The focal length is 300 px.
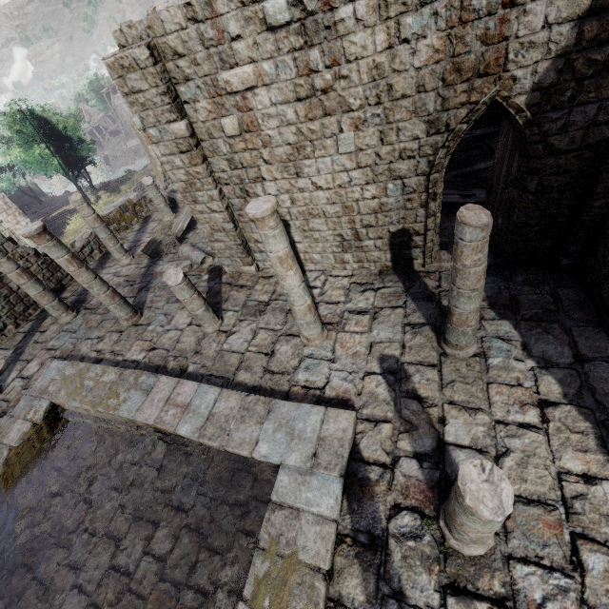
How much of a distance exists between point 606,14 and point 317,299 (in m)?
7.56

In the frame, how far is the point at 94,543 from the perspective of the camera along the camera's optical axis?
247 inches

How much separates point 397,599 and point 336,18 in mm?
9556

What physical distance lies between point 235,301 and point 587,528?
9207 mm

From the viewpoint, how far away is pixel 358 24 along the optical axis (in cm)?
552

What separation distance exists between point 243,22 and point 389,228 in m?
5.49

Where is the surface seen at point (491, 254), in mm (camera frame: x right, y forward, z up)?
(5138, 8367, 1373)

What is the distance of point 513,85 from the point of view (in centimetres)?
552

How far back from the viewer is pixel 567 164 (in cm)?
611

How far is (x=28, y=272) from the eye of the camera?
35.1ft

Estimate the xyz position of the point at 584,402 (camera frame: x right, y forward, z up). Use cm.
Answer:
(503, 546, -177)

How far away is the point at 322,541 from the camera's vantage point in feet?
15.8

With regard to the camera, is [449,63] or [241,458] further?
[241,458]

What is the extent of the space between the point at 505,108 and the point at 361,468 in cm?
736

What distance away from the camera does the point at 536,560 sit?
14.1 ft

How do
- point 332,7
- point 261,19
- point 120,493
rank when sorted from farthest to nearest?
point 120,493, point 261,19, point 332,7

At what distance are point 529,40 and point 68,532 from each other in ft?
42.3

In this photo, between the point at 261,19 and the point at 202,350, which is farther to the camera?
the point at 202,350

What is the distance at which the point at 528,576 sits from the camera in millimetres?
4211

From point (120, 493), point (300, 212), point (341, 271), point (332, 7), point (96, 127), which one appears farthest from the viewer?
point (96, 127)

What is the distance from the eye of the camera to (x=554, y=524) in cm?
450

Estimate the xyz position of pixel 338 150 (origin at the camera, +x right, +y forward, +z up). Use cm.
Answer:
(80, 719, 363)

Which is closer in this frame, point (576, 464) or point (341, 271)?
point (576, 464)
